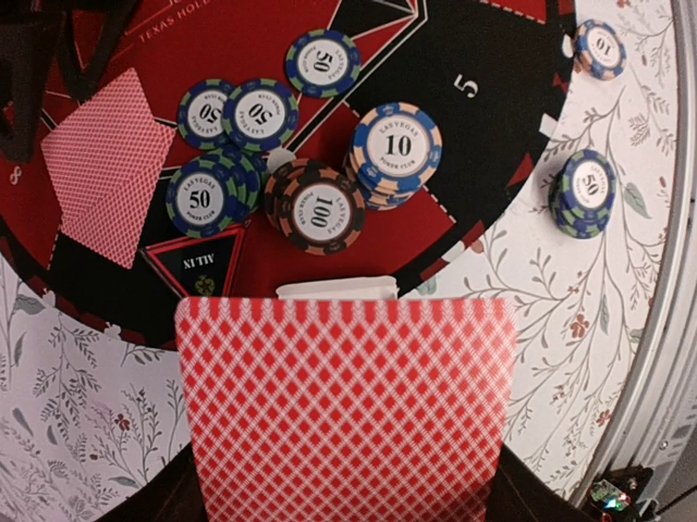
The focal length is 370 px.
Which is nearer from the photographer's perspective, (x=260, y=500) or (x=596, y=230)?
(x=260, y=500)

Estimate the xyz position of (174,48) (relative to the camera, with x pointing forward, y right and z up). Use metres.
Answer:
(0.176, -0.098, 0.120)

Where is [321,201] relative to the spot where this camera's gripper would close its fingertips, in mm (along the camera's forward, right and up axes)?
(75, -11, 77)

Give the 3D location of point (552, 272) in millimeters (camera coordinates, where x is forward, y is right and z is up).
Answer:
(201, 125, -10)

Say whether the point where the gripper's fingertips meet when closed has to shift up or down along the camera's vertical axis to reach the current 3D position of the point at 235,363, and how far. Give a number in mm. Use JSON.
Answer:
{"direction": "up", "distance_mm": 32}

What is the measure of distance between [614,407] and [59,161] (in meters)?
0.434

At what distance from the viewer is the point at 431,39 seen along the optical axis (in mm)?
177

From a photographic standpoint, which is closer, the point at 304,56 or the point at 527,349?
the point at 304,56

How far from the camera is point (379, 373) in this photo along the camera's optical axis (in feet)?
0.208

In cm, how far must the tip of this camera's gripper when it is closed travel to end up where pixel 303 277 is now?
11.5

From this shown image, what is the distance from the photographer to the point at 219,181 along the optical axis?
0.174m

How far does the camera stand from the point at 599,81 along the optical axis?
180 millimetres

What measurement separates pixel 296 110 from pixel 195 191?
0.218 ft

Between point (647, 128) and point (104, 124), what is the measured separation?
35.1cm

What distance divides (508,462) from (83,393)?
0.282 m

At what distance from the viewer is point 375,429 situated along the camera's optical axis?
64mm

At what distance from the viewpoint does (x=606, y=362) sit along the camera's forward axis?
8.36 inches

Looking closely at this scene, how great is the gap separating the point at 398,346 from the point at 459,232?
14.5 centimetres

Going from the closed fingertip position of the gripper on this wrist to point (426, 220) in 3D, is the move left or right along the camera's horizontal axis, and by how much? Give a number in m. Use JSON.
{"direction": "right", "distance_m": 0.043}

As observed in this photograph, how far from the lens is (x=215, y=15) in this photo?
17.3 cm

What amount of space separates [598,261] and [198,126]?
25.2 centimetres

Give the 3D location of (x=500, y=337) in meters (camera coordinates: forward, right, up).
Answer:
(0.063, 0.029, -0.015)

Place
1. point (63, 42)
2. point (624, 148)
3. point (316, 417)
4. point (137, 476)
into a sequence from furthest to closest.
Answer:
point (137, 476) → point (624, 148) → point (63, 42) → point (316, 417)

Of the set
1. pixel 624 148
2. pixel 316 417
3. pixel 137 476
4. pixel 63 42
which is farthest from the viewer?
pixel 137 476

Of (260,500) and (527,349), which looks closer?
(260,500)

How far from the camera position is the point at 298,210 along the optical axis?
0.169 m

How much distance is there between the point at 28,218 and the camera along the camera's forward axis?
19.2cm
